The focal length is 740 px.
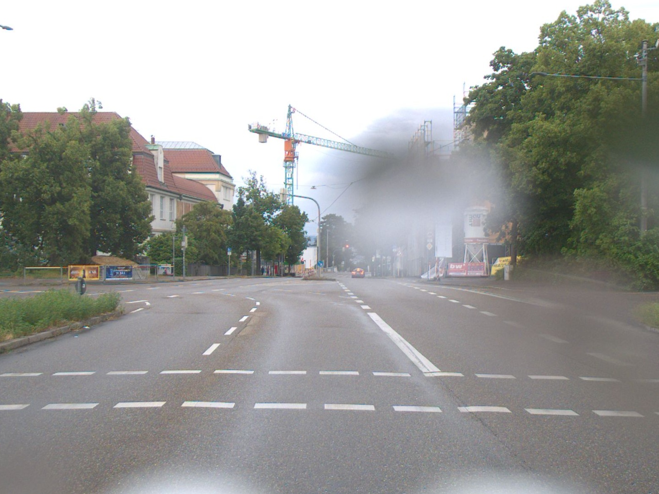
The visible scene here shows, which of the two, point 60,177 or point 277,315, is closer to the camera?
point 277,315

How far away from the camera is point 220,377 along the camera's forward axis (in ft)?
30.4

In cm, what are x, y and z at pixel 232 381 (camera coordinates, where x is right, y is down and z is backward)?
(-116, 154, -889)

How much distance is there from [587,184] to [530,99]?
7071 millimetres

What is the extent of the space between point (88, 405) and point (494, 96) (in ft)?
136

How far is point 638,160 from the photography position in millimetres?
38319

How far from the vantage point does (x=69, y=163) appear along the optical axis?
5073 cm

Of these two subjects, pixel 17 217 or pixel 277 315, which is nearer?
pixel 277 315

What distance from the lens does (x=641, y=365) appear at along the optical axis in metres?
11.2

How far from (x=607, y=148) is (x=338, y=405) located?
32.6 metres

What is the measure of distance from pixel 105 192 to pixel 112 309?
4104 cm

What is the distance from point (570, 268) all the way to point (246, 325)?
27.4 meters

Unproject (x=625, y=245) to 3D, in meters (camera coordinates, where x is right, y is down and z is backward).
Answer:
(13.51, -0.07, -33.48)

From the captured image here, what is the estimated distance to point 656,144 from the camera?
36.5 m

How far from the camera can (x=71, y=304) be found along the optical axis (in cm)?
1604

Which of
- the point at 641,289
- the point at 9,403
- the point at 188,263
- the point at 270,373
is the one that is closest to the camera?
the point at 9,403

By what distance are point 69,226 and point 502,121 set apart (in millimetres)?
29885

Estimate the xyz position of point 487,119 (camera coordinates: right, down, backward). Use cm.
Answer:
(970, -748, -4520)

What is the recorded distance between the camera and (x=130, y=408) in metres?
7.26

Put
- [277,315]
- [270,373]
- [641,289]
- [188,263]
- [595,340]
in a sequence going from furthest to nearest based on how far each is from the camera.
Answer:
[188,263]
[641,289]
[277,315]
[595,340]
[270,373]

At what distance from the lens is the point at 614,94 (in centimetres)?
3632

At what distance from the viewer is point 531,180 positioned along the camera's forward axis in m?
38.2

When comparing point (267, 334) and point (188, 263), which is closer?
point (267, 334)
